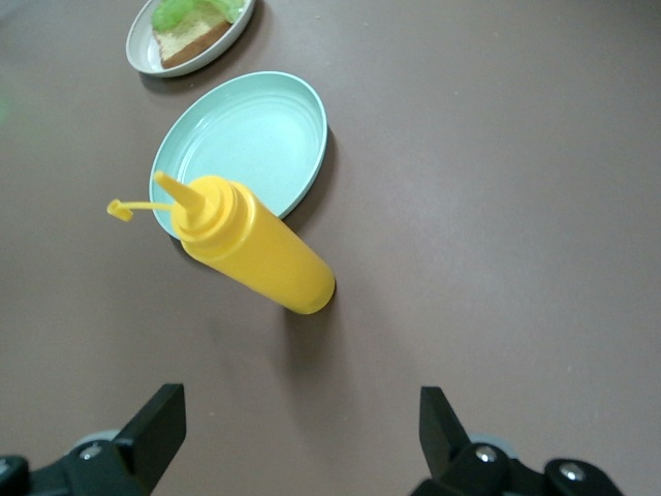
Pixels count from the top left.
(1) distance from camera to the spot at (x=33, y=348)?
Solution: 42 cm.
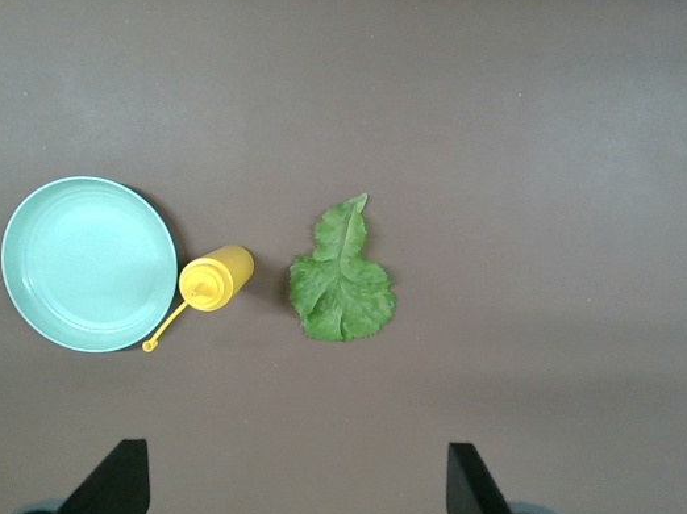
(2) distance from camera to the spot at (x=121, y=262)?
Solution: 58 cm.
